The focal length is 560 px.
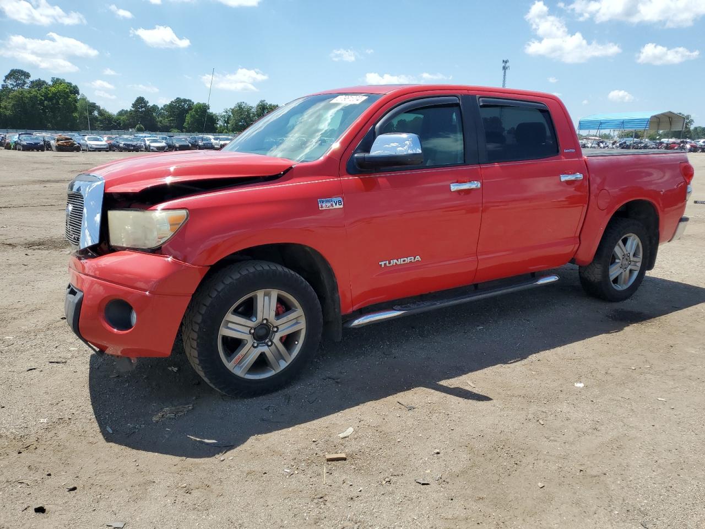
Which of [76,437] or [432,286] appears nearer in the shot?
[76,437]

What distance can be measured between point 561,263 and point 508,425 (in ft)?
7.42

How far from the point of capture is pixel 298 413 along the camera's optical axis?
336 centimetres

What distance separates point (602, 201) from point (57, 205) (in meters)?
11.0

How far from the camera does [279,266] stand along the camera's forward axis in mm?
3455

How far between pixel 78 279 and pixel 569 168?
392 cm

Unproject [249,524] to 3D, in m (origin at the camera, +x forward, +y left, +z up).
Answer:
(2.43, 0.45, -1.14)

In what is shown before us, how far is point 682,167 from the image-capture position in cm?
571

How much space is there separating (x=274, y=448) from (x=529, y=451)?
53.9 inches

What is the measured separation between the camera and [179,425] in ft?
10.6

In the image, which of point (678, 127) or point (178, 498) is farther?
point (678, 127)

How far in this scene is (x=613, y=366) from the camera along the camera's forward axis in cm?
408

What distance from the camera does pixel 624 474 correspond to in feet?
9.16

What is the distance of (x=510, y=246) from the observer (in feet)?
14.9

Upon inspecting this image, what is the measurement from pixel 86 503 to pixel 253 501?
0.76m

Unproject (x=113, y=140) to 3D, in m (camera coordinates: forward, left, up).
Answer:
(57.03, 24.51, 12.66)

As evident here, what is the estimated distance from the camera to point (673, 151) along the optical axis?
223 inches

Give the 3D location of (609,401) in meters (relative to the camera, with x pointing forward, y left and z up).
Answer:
(3.54, -1.63, -0.87)

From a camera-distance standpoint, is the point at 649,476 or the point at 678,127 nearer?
the point at 649,476

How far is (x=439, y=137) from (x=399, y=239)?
89cm

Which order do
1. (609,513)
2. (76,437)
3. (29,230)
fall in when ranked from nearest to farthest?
(609,513)
(76,437)
(29,230)

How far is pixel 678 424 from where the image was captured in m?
3.29

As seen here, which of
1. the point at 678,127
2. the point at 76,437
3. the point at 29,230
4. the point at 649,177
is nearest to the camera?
the point at 76,437
